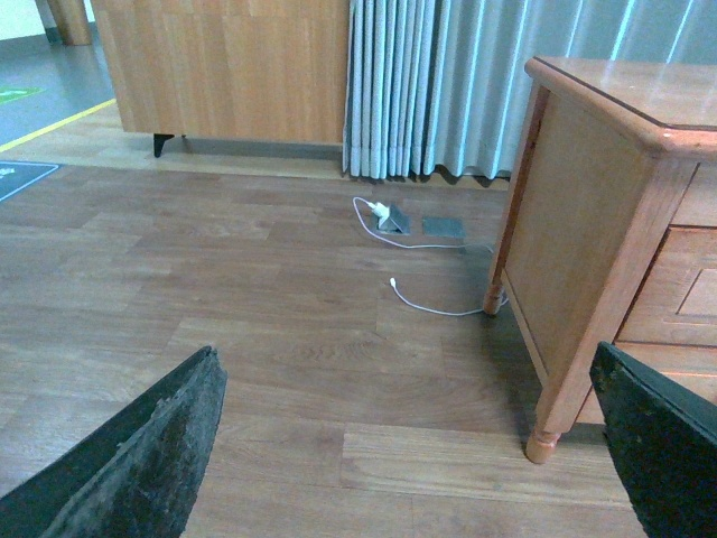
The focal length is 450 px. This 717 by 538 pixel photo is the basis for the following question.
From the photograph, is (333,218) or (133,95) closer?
(333,218)

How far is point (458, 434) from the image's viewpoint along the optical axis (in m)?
0.73

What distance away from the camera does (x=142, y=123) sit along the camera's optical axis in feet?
5.40

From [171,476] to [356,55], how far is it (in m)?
1.46

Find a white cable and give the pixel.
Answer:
(433, 311)

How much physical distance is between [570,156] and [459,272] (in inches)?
22.48

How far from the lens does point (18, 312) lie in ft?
3.09

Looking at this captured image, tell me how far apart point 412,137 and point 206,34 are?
0.75m

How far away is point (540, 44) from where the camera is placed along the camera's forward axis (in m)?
1.36

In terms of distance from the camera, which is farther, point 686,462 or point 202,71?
point 202,71

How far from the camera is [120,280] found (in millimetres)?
1044

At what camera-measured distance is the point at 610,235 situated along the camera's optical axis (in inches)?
18.59

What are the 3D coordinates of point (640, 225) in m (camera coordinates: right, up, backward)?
(0.278, 0.048, -0.436)

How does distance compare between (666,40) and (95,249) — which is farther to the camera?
(666,40)

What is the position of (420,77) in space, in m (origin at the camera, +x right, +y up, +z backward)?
(0.198, 0.622, -1.405)

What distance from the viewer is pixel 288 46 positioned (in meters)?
1.45

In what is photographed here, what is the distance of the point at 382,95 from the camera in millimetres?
1420

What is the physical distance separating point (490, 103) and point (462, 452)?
3.896ft

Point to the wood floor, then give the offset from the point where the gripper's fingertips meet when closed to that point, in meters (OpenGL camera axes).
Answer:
[223,293], offset (-0.320, -0.023, -0.926)
